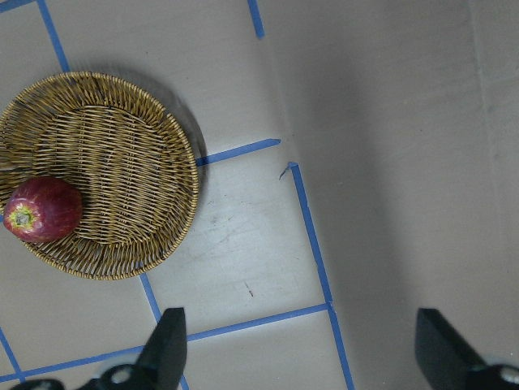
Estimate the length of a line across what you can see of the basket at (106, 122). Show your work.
Actual size ≈ 25.0 cm
Edges: (99, 73), (99, 279)
Apparent size = 279 − 73 = 206 px
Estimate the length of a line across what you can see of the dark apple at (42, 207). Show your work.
Actual size ≈ 7.5 cm
Edges: (42, 176), (42, 242)
Apparent size = 242 − 176 = 66 px
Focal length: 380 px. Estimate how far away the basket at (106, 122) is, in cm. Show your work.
Distance = focal length × actual size ÷ apparent size = 380 × 25.0 ÷ 206 = 46.1 cm
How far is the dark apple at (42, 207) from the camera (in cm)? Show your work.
Distance = focal length × actual size ÷ apparent size = 380 × 7.5 ÷ 66 = 43.2 cm
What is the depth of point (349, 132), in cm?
46.0
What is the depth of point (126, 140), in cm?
45.8
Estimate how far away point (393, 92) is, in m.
0.449
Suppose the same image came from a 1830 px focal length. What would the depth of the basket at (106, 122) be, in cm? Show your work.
Distance = focal length × actual size ÷ apparent size = 1830 × 25.0 ÷ 206 = 222.1 cm
